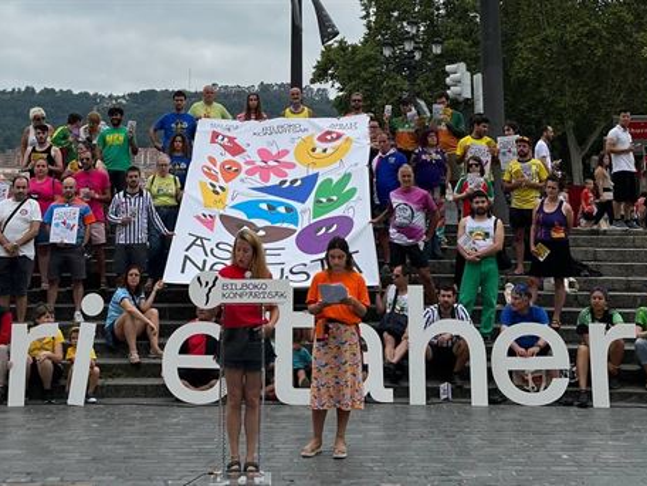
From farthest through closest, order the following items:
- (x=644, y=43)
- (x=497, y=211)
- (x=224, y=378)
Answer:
1. (x=644, y=43)
2. (x=497, y=211)
3. (x=224, y=378)

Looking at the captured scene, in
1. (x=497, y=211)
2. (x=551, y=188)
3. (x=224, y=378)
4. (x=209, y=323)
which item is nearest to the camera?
(x=224, y=378)

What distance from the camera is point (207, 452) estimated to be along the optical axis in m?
7.04

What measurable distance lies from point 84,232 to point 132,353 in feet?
6.46

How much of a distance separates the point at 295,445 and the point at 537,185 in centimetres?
616

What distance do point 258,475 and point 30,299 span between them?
6207mm

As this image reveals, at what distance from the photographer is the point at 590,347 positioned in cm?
948

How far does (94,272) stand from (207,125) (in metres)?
3.21

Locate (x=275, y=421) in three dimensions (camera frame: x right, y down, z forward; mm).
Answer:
(-465, 1741, 8427)

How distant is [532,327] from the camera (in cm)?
945

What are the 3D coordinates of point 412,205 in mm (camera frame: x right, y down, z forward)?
(1113, -473, 10894)

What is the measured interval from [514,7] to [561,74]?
14.9 feet

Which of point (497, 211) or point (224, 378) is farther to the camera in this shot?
point (497, 211)

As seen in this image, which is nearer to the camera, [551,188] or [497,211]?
[551,188]

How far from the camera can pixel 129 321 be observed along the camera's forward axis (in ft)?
33.0

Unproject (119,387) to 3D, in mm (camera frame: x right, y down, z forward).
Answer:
(-2278, 1611, 9586)

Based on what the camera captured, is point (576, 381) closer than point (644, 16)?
Yes

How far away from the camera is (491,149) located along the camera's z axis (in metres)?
12.9

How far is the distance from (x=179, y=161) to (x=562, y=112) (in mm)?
33300

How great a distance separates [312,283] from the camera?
23.6 feet

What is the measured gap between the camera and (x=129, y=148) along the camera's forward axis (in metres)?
13.3

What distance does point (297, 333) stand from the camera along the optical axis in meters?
9.88

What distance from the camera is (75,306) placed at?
10948mm
